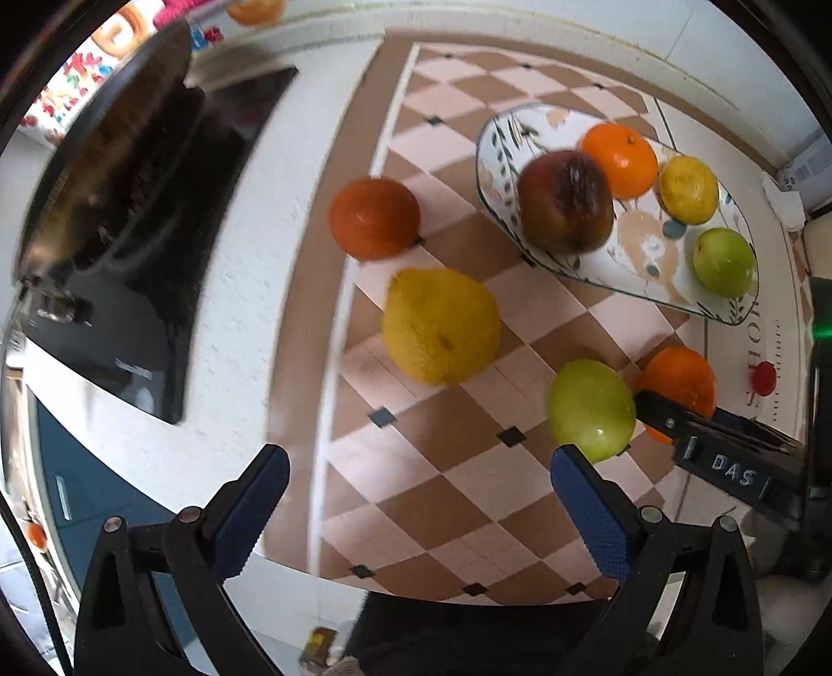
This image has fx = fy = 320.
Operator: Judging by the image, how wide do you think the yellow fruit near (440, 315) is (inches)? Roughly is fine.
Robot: ~2in.
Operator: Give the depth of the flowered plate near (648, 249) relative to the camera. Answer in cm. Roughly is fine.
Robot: ~18cm.
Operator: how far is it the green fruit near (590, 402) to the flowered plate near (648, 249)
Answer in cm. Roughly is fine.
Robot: ~14cm.
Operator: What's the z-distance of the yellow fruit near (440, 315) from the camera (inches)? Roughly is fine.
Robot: ~6in.
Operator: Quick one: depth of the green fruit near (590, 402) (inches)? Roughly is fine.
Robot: ~6in.
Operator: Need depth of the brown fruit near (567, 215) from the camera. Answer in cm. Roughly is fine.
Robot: ~14cm.
